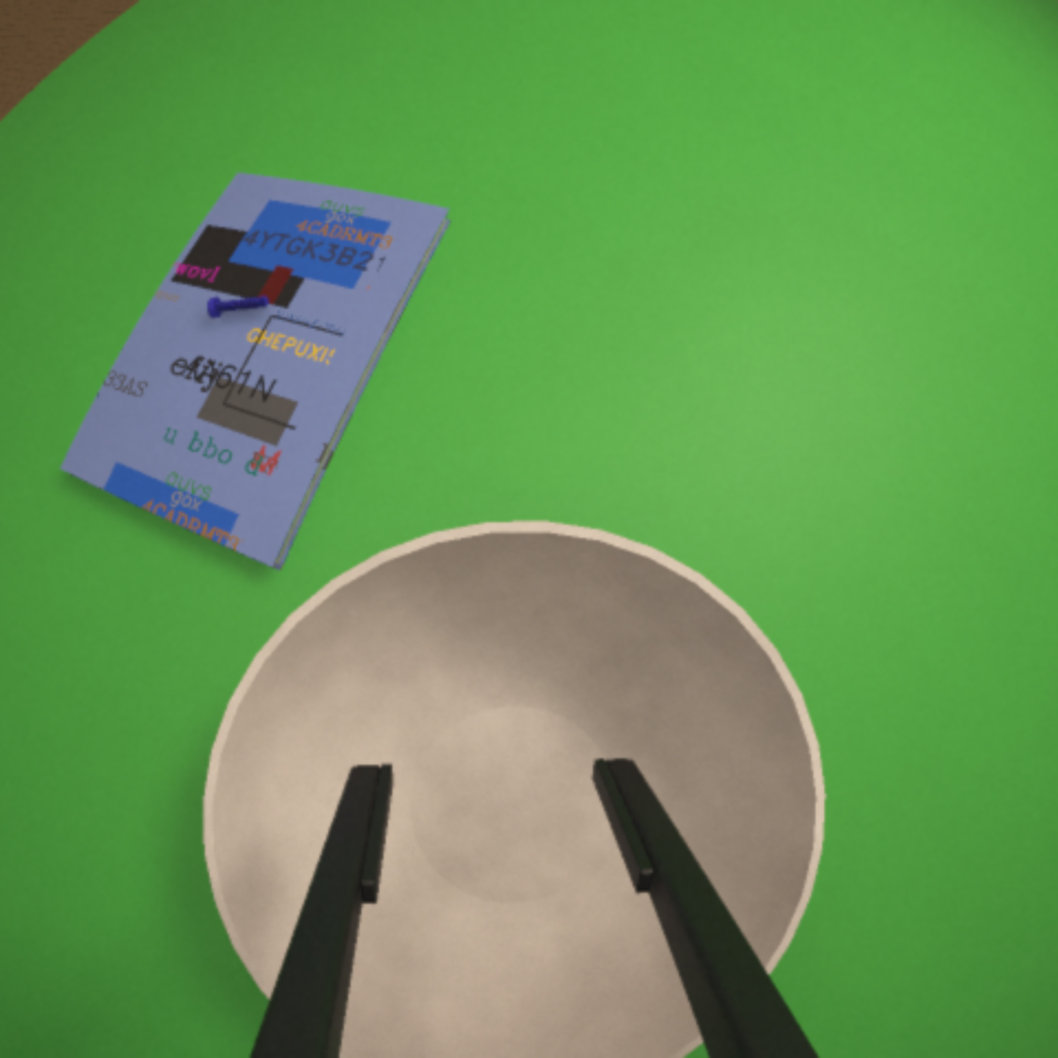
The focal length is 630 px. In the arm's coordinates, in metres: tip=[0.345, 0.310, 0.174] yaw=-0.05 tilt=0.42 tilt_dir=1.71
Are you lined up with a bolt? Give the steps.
Bolt: at (234, 305)
Going straight down, the gripper lands at: (496, 738)
Error right in the picture ≈ -0.108 m
Error up in the picture ≈ 0.176 m
Picture right, in the arm's axes = (cos(yaw), sin(yaw)) = (cos(-0.05), sin(-0.05)) = (0.999, -0.050)
Picture up, in the arm's axes = (-sin(yaw), cos(yaw)) = (0.050, 0.999)
Move = error right × picture right + error up × picture up = -0.108 × (0.999, -0.050) + 0.176 × (0.050, 0.999) = (-0.099, 0.181) m
Target = tip + move = (0.345, 0.310) + (-0.099, 0.181) = (0.246, 0.491) m
Length of the move = √((-0.099)² + 0.181²) = 0.206 m
Lined up (within 0.02 m)? 0.206 ≥ 0.02, so no
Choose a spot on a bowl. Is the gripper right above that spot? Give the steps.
Bowl: at (508, 787)
Going straight down, the gripper lands at: (496, 738)
Error right in the picture ≈ 0.005 m
Error up in the picture ≈ -0.018 m
Picture right, in the arm's axes = (cos(yaw), sin(yaw)) = (cos(-0.05), sin(-0.05)) = (0.999, -0.050)
Picture up, in the arm's axes = (-sin(yaw), cos(yaw)) = (0.050, 0.999)
Move = error right × picture right + error up × picture up = 0.005 × (0.999, -0.050) + (-0.018) × (0.050, 0.999) = (0.004, -0.018) m
Target = tip + move = (0.345, 0.310) + (0.004, -0.018) = (0.349, 0.292) m
Length of the move = √(0.004² + (-0.018)²) = 0.018 m
Lined up (within 0.02 m)? 0.018 < 0.02, so yes
